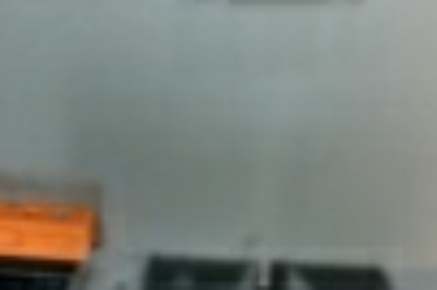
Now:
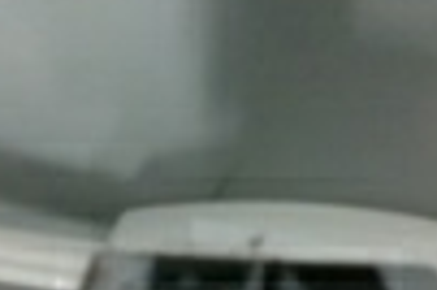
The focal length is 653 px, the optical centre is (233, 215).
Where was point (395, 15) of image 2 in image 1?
out of view
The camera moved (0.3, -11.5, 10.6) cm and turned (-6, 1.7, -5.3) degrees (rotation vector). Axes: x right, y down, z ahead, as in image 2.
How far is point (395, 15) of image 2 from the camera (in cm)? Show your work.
Same point in image 1: out of view, so can't triangulate
Depth by eye ≈ 7.2 cm
